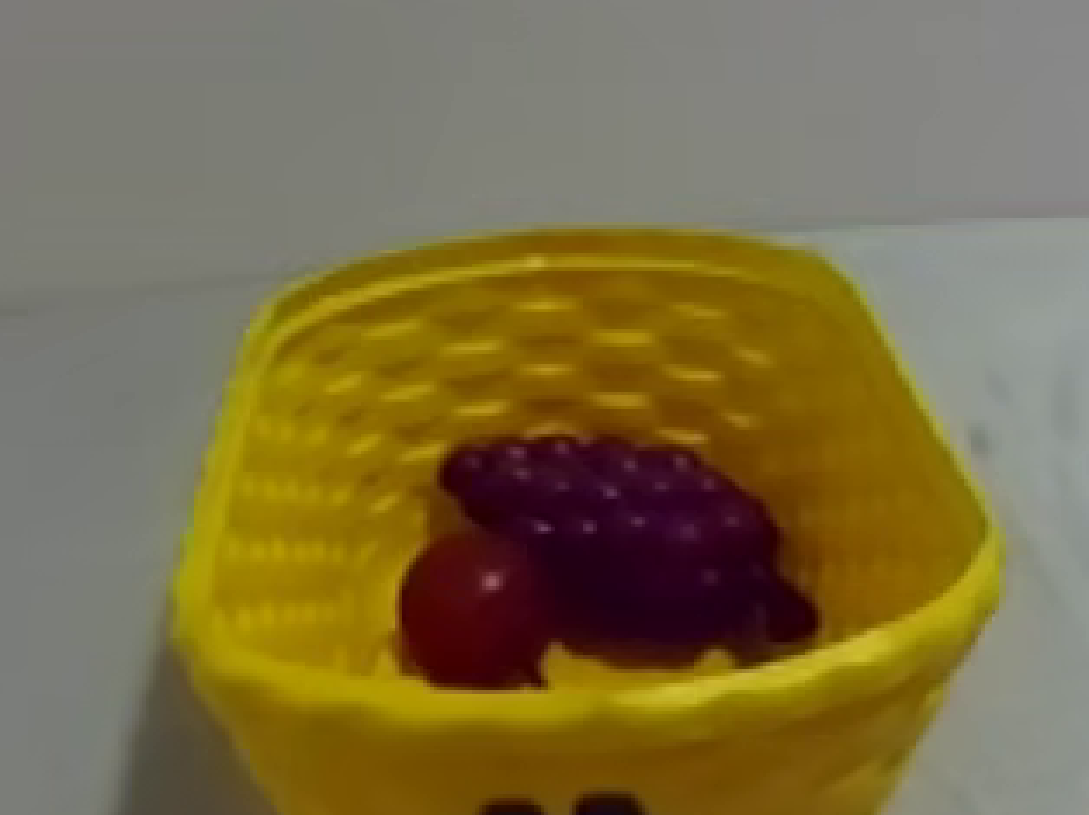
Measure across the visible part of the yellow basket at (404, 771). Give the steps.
Real size ≈ 18.2 cm
Edges: (175, 582), (1000, 590)
Apparent size = √((1000 - 175)² + (590 - 582)²) = 825 px
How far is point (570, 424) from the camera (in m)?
0.455
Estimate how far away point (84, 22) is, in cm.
60.6
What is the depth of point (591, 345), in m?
0.446
